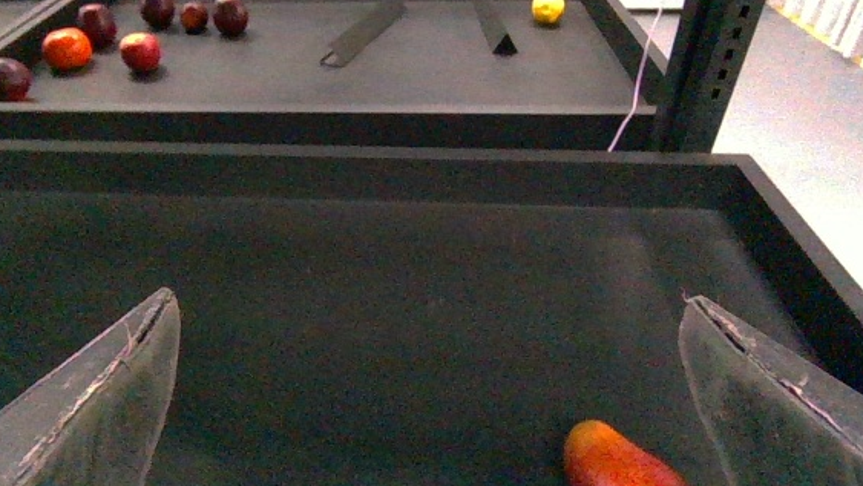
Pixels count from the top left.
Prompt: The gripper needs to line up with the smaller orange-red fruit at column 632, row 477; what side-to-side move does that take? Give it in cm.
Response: 18.0 right

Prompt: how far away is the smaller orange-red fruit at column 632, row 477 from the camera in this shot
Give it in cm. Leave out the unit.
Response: 44.9

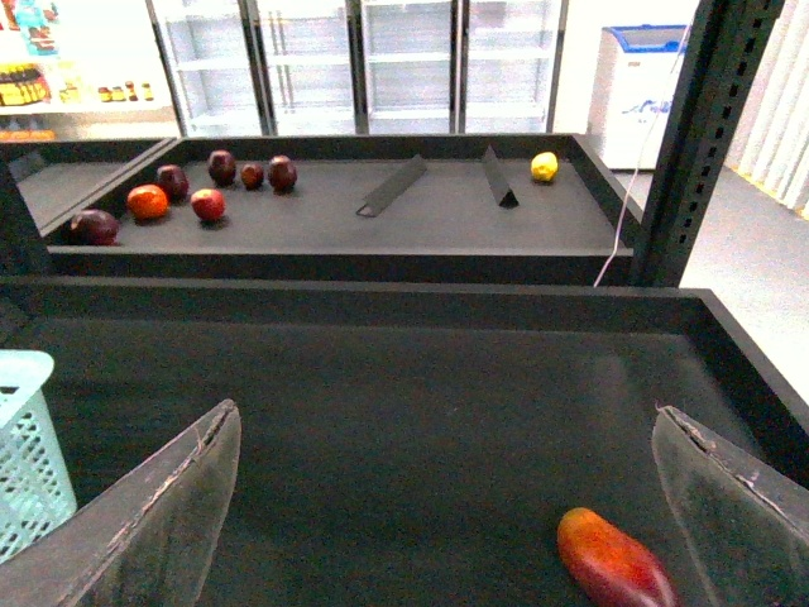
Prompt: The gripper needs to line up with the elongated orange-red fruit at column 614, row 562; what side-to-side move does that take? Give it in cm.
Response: 17.9 right

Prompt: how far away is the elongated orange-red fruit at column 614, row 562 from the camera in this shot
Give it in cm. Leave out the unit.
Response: 44.5

